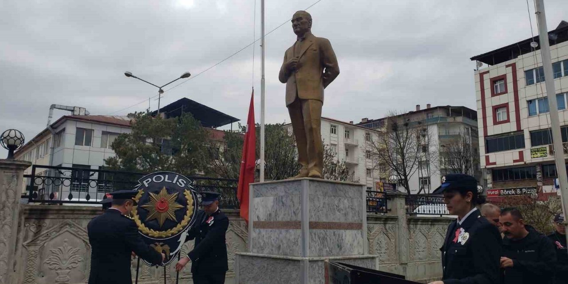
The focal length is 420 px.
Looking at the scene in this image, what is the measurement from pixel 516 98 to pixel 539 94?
2.09 meters

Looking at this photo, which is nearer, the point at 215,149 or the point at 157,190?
the point at 157,190

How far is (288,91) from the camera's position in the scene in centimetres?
741

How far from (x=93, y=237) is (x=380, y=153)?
3597 centimetres

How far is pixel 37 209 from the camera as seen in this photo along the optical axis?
27.4 ft

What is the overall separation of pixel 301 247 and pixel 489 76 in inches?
1514

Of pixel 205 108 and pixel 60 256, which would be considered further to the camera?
pixel 205 108

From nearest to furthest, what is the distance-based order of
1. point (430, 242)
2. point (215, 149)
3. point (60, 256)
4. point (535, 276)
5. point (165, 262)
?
1. point (535, 276)
2. point (165, 262)
3. point (60, 256)
4. point (430, 242)
5. point (215, 149)

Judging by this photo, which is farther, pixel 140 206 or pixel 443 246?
pixel 140 206

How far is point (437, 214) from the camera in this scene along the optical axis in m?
16.0

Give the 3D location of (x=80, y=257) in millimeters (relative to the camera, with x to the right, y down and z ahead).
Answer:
(-4235, 2402, 8812)

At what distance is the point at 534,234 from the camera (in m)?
4.46

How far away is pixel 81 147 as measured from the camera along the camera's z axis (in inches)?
1412

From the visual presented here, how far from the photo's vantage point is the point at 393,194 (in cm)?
1409

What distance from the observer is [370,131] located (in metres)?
60.6

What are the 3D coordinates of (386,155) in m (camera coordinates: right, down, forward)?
(10.05, 1.37, 41.50)

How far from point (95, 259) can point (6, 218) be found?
4.41 meters

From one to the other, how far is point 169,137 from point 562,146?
22.0 metres

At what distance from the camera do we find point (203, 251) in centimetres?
568

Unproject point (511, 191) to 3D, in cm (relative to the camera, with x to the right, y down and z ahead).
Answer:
(1986, 427, 3681)

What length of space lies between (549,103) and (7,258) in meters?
9.75

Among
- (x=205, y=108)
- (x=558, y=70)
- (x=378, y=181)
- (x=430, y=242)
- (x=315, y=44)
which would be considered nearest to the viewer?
(x=315, y=44)

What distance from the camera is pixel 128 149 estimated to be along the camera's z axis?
22984 millimetres
